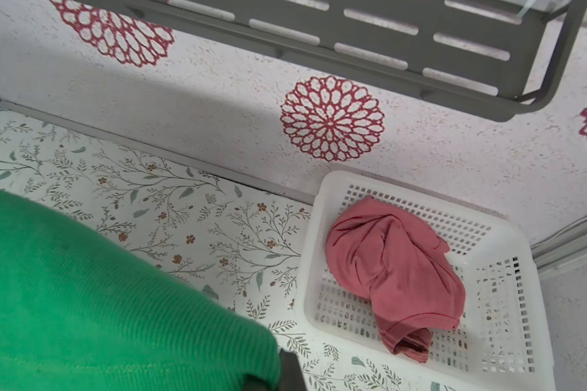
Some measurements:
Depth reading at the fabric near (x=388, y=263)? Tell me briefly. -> 19.2 inches, roughly.
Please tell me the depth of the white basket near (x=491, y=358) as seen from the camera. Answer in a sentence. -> The depth is 18.6 inches.
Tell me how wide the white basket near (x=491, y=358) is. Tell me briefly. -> About 14.0 inches across.
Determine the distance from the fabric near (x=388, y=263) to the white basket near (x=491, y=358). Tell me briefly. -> Best guess: 8.1 inches.
